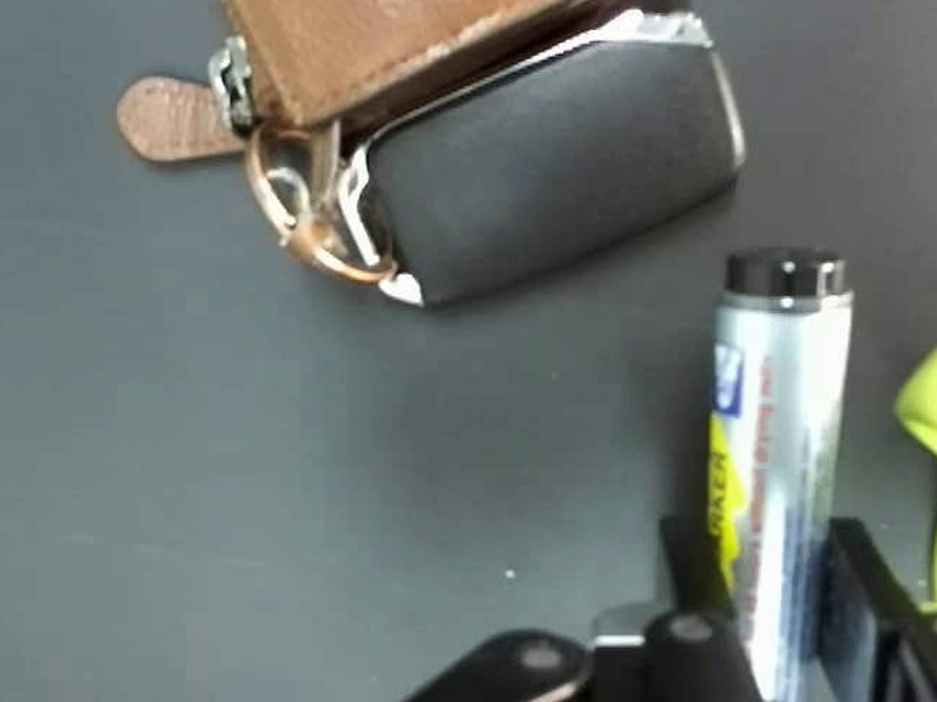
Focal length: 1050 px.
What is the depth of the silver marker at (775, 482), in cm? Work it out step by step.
Actual size ≈ 1.9 cm
Endpoints: (709, 477), (833, 487)
Size in the image = √((833 - 709)² + (487 - 477)²) = 124 px
Distance = focal length × actual size / size in the image = 1050 × 1.9 / 124 = 16.1 cm
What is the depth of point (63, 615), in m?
0.225
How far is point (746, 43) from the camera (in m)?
0.200
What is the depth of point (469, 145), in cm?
18.6
